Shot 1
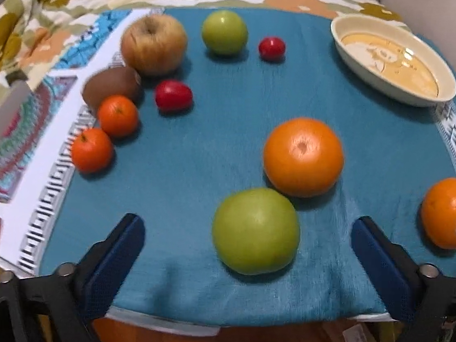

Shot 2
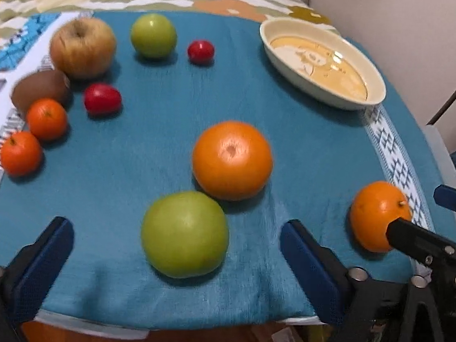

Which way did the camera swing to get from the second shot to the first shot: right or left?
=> left
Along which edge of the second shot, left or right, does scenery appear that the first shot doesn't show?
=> right
